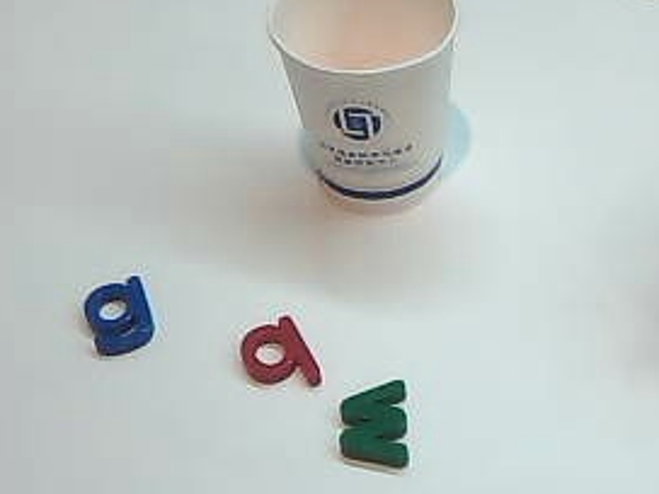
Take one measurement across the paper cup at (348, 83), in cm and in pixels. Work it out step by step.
Actual size ~ 5.9 cm
Endpoints: (291, 83), (447, 83)
Size in pixels = 447 - 291 = 156 px
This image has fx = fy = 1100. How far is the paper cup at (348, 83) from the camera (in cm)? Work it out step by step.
Distance from the camera = focal length * actual size / size in pixels = 1100 * 5.9 / 156 = 41.6 cm
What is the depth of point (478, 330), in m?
0.418
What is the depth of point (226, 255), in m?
0.446
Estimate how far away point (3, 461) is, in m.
0.378
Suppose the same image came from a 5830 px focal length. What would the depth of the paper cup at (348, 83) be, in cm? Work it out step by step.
Distance from the camera = focal length * actual size / size in pixels = 5830 * 5.9 / 156 = 220.5 cm
